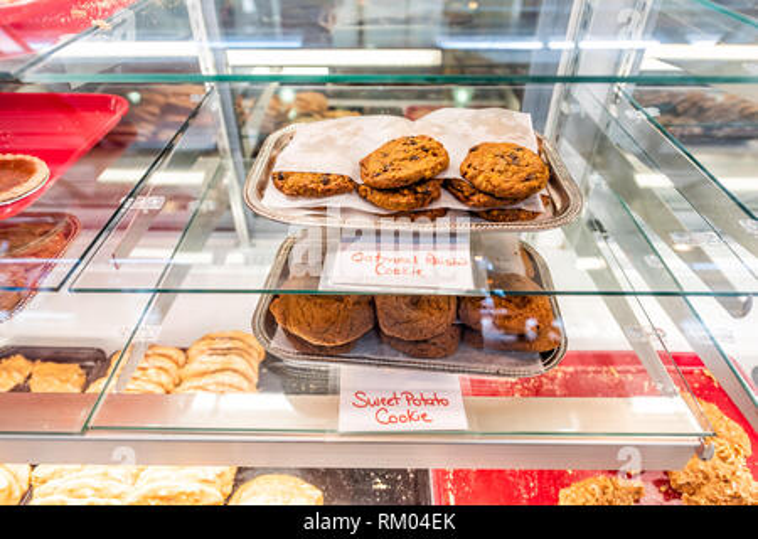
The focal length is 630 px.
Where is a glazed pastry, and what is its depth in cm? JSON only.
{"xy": [277, 492], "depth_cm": 73.5}
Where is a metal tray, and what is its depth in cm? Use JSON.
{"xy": [548, 219], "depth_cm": 57.3}
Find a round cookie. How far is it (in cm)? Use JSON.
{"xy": [324, 317], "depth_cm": 61.7}
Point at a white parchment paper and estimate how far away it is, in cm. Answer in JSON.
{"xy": [374, 132], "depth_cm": 63.1}
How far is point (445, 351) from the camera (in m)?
0.631
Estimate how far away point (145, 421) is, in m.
0.610
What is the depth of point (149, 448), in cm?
60.9
